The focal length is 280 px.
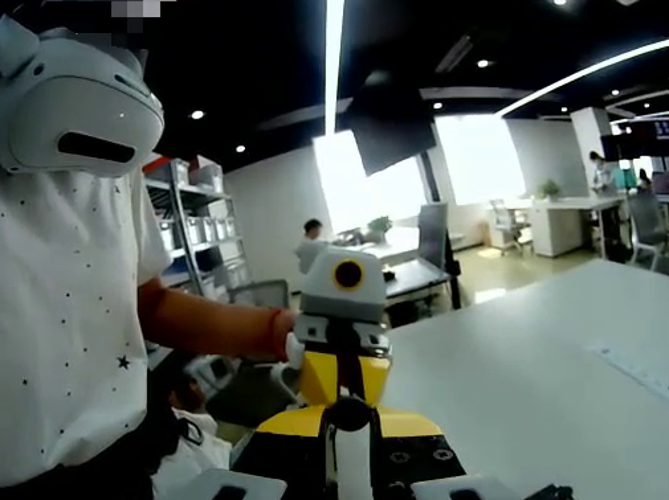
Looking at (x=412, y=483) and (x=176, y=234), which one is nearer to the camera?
(x=412, y=483)

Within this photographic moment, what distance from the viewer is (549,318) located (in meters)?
0.585

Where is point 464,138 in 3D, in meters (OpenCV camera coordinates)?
(2.268, -2.031, 4.330)

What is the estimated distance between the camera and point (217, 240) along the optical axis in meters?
2.605

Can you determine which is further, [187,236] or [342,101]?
[342,101]

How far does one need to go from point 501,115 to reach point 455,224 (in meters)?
2.406

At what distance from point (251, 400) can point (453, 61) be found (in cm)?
444.3

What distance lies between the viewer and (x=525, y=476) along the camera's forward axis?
21.4cm

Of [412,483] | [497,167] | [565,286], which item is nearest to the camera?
[412,483]

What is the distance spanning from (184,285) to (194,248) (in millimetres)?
305

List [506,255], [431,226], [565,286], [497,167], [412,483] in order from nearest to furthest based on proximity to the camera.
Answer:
[412,483], [565,286], [431,226], [506,255], [497,167]

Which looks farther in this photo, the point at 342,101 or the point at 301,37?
the point at 342,101

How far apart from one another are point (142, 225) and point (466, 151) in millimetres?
5102

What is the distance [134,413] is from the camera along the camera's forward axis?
142 millimetres

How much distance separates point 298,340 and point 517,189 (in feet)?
18.055

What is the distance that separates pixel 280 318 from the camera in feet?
1.160

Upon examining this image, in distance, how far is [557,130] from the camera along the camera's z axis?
4.035m

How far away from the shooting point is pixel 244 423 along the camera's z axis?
104.9 cm

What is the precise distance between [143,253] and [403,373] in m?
0.565

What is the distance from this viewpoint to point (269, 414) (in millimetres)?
1044

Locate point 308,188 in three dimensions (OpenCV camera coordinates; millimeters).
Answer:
(-425, -993, 4434)

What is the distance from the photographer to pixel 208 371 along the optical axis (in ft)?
5.175

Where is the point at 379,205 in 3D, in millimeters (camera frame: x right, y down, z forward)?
(713, -711, 4398)
